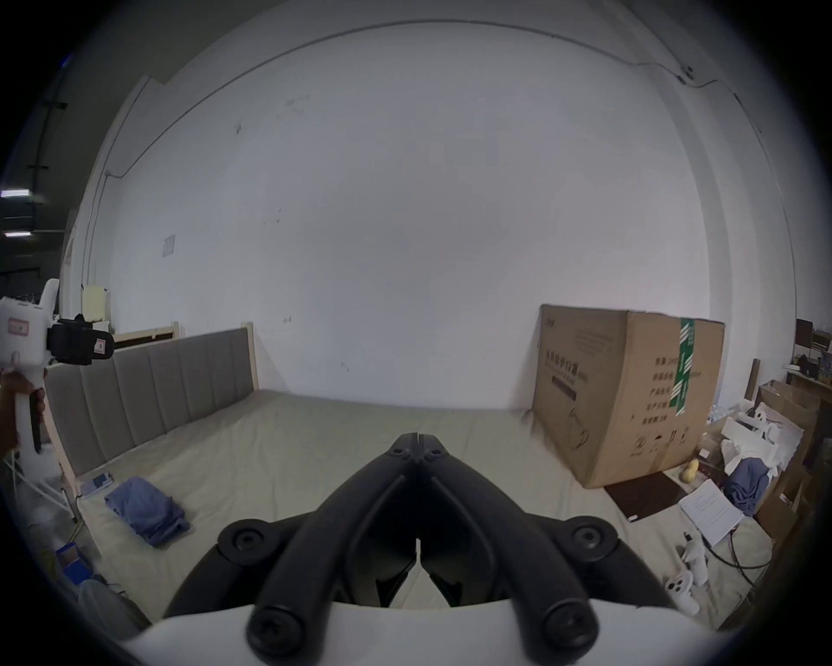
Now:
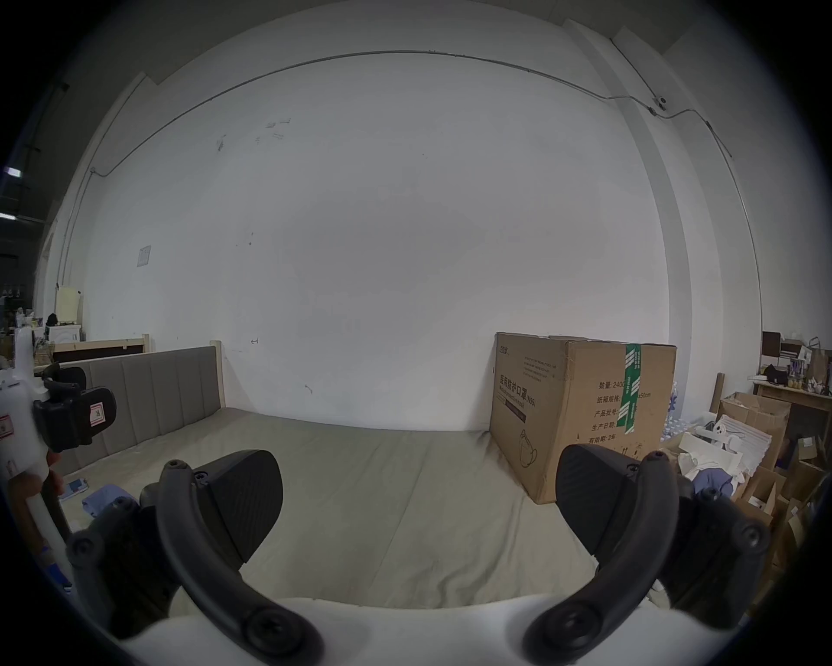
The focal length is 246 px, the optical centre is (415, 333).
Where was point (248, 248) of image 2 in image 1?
[276, 226]
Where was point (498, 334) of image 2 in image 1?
[543, 307]
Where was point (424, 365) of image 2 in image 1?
[466, 340]
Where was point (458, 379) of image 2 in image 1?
[502, 354]
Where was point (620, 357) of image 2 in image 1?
[676, 332]
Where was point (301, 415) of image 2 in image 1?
[337, 394]
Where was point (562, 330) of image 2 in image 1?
[607, 304]
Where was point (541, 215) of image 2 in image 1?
[582, 182]
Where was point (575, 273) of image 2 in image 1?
[618, 244]
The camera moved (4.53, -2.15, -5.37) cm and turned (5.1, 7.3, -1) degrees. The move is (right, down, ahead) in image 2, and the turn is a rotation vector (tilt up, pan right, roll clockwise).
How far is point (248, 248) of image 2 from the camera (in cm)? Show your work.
Match in image 1: (276, 226)
Lens distortion: too large to triangulate
Depth ≈ 113.0 cm
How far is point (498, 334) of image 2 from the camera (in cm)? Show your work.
Match in image 1: (543, 307)
Lens distortion: too large to triangulate
Depth ≈ 114.5 cm
